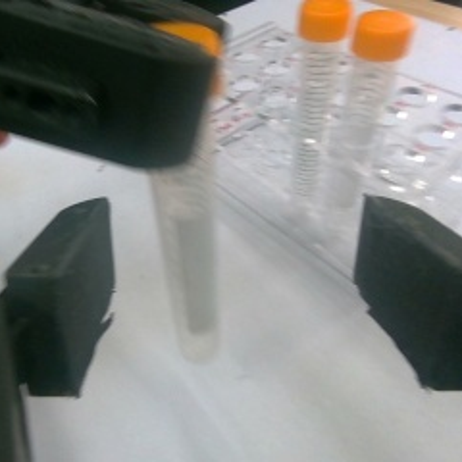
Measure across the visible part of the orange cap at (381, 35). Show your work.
True size ~ 1.9 cm
Endpoints: (355, 35), (410, 35)
Apparent size = 410 - 355 = 55 px
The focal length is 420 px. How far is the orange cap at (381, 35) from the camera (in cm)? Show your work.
Distance from the camera = focal length * true size / apparent size = 420 * 1.9 / 55 = 14.5 cm
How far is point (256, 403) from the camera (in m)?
0.182
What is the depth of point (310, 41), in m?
0.168
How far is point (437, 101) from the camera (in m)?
0.204
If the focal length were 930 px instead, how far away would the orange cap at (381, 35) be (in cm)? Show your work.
Distance from the camera = focal length * true size / apparent size = 930 * 1.9 / 55 = 32.1 cm
